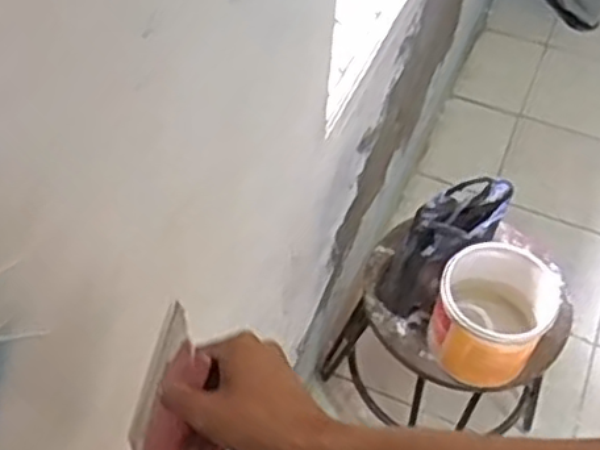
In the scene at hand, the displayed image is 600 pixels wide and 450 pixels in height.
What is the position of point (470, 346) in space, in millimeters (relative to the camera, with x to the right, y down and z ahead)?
(238, 171, 1183)

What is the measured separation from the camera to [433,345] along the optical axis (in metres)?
1.285

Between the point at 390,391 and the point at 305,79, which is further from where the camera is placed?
the point at 390,391

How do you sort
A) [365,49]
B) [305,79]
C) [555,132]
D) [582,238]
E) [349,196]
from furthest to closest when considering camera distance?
1. [555,132]
2. [582,238]
3. [349,196]
4. [365,49]
5. [305,79]

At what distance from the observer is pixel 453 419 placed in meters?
1.707

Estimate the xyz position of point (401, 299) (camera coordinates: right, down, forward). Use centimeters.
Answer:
(16.0, 11.8, 131.8)

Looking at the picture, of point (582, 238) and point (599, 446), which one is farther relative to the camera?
point (582, 238)

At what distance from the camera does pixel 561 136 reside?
7.097 ft

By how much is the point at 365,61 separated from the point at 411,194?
761 mm

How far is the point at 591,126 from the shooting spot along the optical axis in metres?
2.169

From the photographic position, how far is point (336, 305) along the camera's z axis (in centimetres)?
172.3

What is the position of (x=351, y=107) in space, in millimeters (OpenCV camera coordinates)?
(78, -180, 1241)

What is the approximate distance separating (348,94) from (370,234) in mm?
633

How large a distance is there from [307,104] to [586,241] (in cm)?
121.6

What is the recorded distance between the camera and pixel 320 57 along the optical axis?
2.983ft

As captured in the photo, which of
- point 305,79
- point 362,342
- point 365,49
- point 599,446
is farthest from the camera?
point 362,342

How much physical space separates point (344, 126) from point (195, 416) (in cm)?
77.6

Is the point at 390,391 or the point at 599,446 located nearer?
the point at 599,446

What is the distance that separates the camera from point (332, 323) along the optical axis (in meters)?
1.750

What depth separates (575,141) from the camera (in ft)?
7.068

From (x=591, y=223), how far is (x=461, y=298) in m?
0.832

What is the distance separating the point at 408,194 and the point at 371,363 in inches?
17.20

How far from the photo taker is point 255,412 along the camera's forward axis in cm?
51.0
